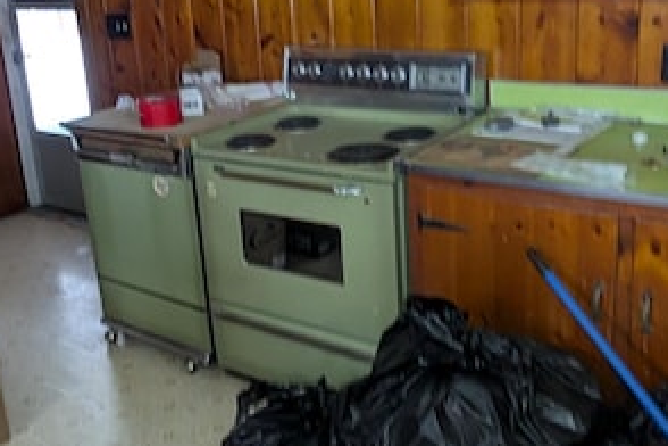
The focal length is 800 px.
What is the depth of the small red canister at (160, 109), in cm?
280.9
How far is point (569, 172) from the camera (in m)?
1.998
